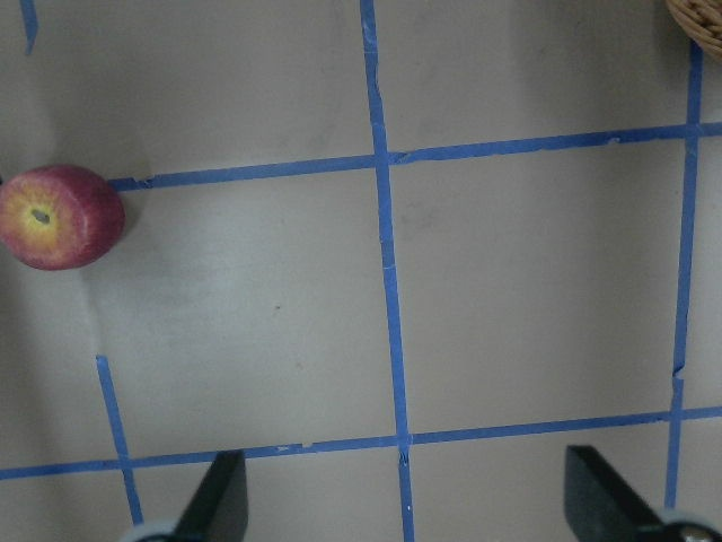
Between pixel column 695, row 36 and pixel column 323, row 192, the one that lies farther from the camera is pixel column 323, row 192.
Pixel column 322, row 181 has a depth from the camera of 40.0 centimeters.
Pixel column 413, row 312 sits 42.6 centimeters from the camera.
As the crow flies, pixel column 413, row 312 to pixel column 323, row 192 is 12.0 centimeters.
